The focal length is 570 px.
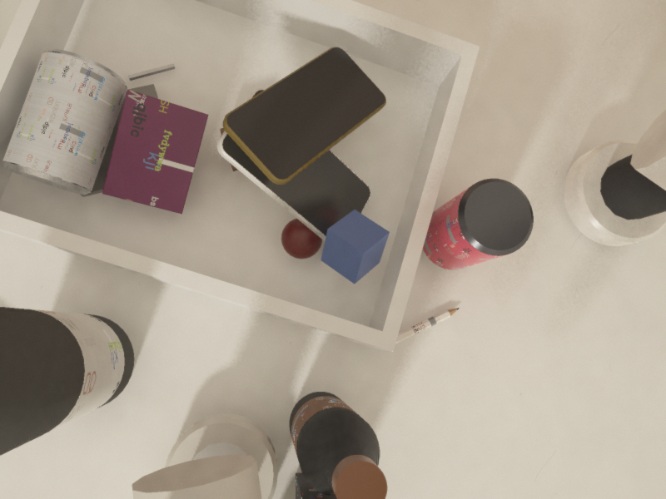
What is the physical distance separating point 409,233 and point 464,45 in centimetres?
18.9

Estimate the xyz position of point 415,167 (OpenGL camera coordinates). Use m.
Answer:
(0.086, 0.086, -0.598)

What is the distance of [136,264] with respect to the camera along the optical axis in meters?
0.48

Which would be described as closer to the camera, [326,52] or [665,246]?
[326,52]

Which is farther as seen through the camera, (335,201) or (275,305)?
(335,201)

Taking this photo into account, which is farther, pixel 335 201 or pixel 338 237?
pixel 335 201

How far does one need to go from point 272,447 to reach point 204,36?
0.41 m

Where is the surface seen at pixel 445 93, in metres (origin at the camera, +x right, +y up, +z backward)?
(0.111, 0.153, -0.563)

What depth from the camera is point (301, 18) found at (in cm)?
56.7

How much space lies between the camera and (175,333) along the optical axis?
549 mm

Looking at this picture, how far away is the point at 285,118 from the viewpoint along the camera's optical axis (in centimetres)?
49.5

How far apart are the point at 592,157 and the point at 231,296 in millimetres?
391

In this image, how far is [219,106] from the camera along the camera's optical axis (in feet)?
1.91

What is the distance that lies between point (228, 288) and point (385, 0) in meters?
0.36

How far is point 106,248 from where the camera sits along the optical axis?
0.48 meters

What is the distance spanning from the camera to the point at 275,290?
56.3 centimetres

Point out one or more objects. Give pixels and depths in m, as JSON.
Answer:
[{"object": "can", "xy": [66, 121], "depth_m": 0.482}, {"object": "pencil", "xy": [424, 324], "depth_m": 0.572}, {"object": "box", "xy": [155, 152], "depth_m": 0.517}, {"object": "cube", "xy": [354, 245], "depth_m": 0.489}]

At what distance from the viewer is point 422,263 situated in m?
0.59
